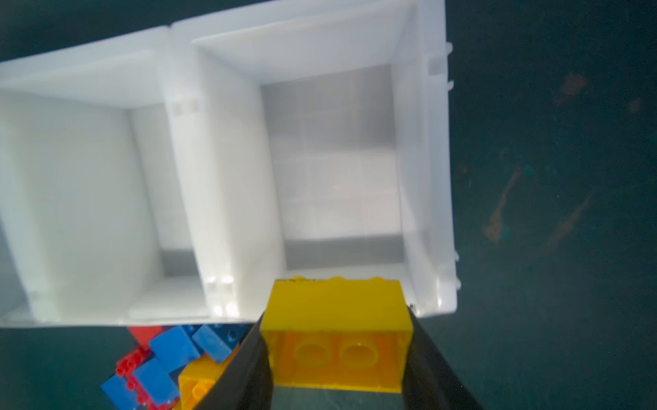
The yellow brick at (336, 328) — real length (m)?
Around 0.046 metres long.
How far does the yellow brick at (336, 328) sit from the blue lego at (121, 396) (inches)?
Somewhere around 12.0 inches.
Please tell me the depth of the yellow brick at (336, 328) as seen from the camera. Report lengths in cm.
About 7.0 centimetres from the camera.
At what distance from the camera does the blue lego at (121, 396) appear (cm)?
23.0 centimetres from the camera.
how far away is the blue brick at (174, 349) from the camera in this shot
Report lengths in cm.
Maybe 19.6 centimetres.
